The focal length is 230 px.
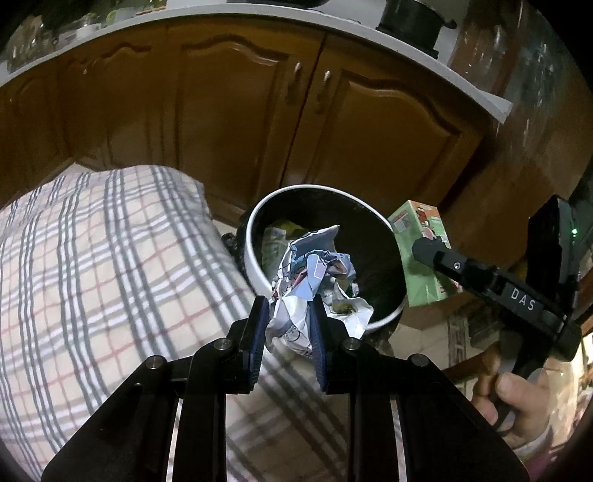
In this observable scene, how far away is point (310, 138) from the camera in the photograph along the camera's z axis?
1.801 feet

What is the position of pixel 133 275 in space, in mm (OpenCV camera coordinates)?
(-149, 31, 189)

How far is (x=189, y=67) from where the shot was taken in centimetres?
46.0

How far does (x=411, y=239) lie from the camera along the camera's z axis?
0.547ft

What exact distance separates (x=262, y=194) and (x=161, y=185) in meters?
0.470

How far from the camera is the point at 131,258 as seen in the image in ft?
0.647

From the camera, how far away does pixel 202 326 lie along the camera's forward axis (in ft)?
0.584

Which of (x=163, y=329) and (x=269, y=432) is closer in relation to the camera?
(x=269, y=432)

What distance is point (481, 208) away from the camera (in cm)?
44.6

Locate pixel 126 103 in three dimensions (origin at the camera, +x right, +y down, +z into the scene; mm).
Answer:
(-587, -521, 571)

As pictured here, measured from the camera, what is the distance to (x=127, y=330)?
0.506 feet

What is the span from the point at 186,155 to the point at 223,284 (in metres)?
0.664

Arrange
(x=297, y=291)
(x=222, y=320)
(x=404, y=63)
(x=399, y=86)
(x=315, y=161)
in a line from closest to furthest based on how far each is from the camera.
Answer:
(x=297, y=291) < (x=222, y=320) < (x=404, y=63) < (x=399, y=86) < (x=315, y=161)

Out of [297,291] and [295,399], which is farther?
[295,399]

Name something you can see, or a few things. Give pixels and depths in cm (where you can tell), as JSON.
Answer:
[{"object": "dark pot", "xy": [411, 22]}, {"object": "carton", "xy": [415, 279], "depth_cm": 16.0}, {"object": "crumpled printed paper wad", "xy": [315, 274], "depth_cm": 11.9}, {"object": "white countertop", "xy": [259, 9]}, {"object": "plaid cloth", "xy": [103, 267], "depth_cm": 18.2}, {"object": "round white-rimmed trash bin", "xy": [256, 267], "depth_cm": 20.0}]

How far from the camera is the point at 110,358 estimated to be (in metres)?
0.133

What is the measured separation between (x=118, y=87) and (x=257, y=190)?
697mm

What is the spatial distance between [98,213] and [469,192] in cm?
83.2
